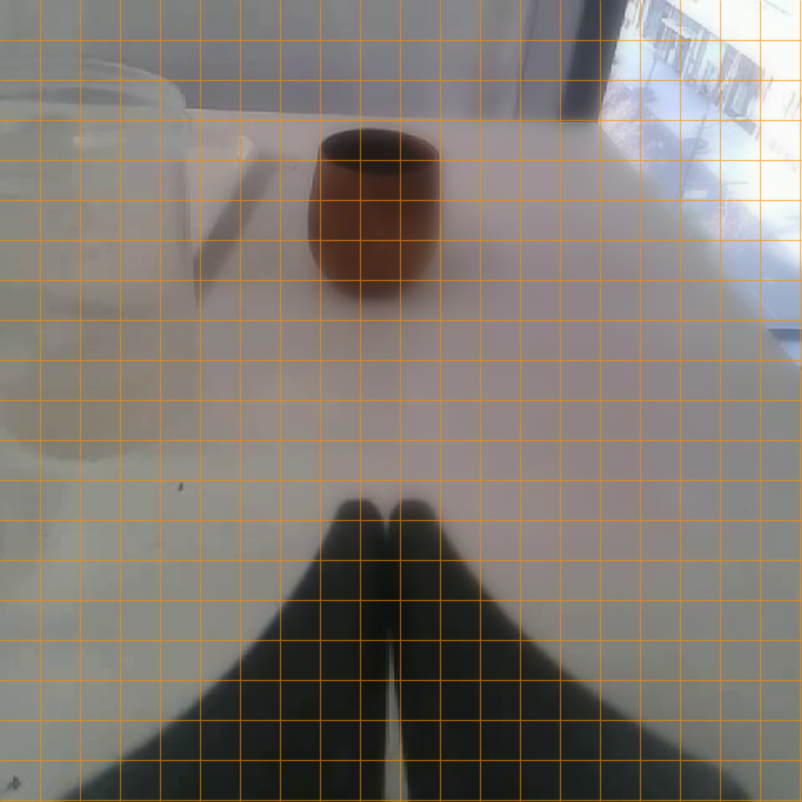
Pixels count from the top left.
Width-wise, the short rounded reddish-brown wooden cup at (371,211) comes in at 7.1 cm.
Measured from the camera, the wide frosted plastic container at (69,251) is 27.9 cm away.
